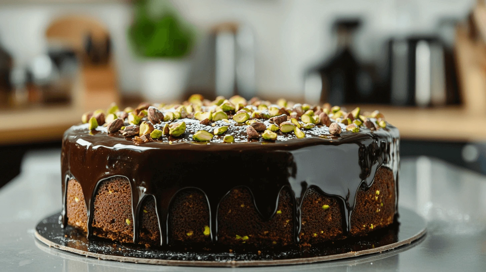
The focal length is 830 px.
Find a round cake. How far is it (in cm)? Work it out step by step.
Pixel: (229, 172)
Opposite edges: (63, 175), (396, 172)
Span in pixels = √((396 − 63)² + (175 − 172)²) = 333 px
Actual span ≈ 23.7 cm
Distance = focal length × actual span ÷ span in pixels = 830 × 23.7 ÷ 333 = 59.1 cm
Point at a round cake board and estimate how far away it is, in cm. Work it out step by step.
Pixel: (233, 260)
Opposite edges: (43, 242), (426, 230)
Span in pixels = √((426 − 43)² + (242 − 230)²) = 383 px
Actual span ≈ 26.6 cm
Distance = focal length × actual span ÷ span in pixels = 830 × 26.6 ÷ 383 = 57.6 cm
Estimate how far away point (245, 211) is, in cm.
57.7
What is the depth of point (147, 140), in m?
0.588
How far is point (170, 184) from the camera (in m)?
0.576
